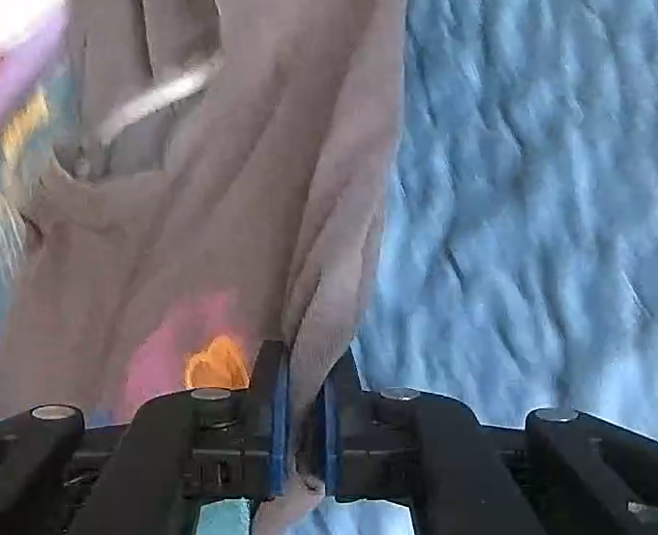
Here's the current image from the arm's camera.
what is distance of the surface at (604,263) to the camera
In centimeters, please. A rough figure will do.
20 centimeters
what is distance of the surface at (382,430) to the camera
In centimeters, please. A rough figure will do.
10 centimeters
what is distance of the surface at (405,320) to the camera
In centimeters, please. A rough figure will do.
24 centimeters
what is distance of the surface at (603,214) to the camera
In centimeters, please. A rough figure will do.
20 centimeters
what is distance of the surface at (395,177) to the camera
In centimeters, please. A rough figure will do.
26 centimeters
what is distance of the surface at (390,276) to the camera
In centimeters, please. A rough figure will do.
25 centimeters
